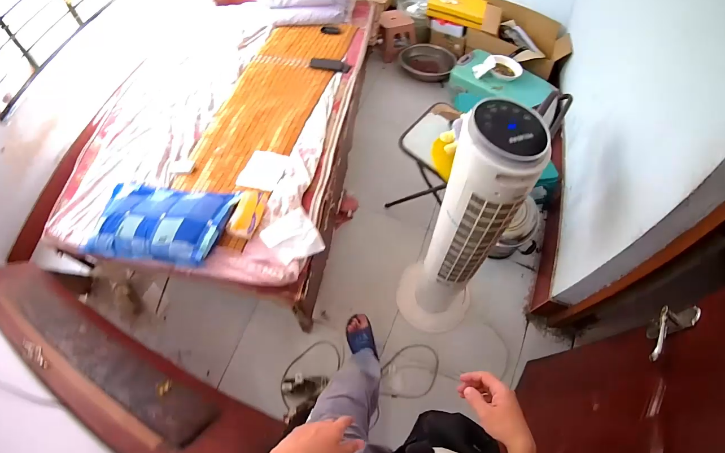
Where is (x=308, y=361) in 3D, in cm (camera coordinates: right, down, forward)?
(-21.8, 55.4, 134.7)

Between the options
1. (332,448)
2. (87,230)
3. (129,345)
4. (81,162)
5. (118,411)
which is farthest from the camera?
(81,162)

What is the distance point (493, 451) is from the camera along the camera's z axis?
0.469 metres

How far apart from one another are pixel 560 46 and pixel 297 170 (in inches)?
80.84

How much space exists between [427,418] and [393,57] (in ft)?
7.145

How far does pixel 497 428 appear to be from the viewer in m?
0.393

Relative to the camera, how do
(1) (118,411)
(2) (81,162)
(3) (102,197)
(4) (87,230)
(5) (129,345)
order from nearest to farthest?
1. (1) (118,411)
2. (5) (129,345)
3. (4) (87,230)
4. (3) (102,197)
5. (2) (81,162)

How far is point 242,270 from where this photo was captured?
3.460 ft

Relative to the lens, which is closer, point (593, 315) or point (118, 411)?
point (118, 411)

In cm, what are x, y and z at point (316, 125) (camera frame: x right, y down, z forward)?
(-18.2, -42.0, 139.5)

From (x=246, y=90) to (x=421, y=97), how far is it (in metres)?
1.098

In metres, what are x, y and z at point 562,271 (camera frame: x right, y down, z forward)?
(0.808, 0.154, 1.225)

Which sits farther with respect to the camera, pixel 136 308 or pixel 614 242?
pixel 136 308

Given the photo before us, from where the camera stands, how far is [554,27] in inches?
75.87

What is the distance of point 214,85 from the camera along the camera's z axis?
154.8 centimetres

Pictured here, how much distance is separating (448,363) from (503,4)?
232.7 cm

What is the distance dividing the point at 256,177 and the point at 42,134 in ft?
6.009

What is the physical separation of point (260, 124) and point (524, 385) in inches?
62.34

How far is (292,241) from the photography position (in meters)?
1.117

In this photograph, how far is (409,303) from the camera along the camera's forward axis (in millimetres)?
1471

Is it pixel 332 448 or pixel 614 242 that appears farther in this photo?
pixel 614 242

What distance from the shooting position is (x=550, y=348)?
1.352 m

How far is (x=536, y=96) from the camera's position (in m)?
1.729
